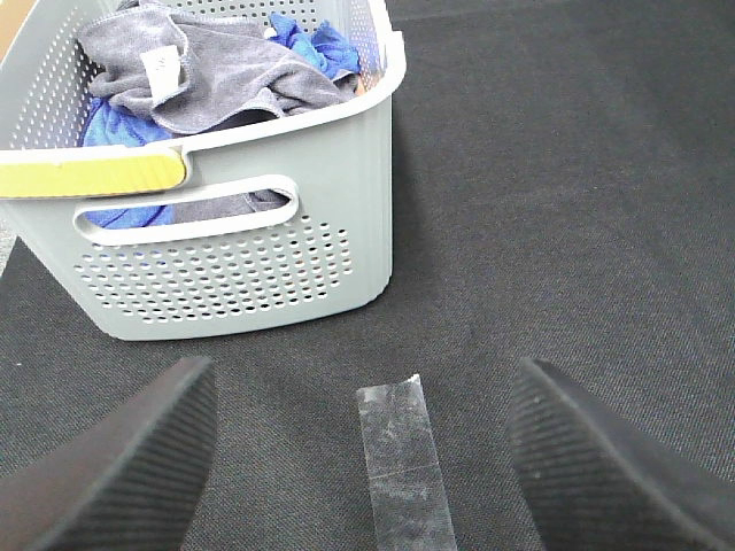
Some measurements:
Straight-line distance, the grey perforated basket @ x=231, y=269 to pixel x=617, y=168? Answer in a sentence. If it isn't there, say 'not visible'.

The distance is about 357mm.

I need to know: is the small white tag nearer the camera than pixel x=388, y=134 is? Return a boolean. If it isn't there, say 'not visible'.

False

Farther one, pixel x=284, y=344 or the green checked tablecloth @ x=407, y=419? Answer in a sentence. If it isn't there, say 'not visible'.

not visible

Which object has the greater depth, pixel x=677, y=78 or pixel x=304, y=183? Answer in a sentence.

The more distant is pixel x=677, y=78.

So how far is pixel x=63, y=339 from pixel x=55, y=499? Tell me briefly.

Approximately 409mm.

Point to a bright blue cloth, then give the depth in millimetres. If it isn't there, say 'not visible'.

x=317, y=44, 596mm

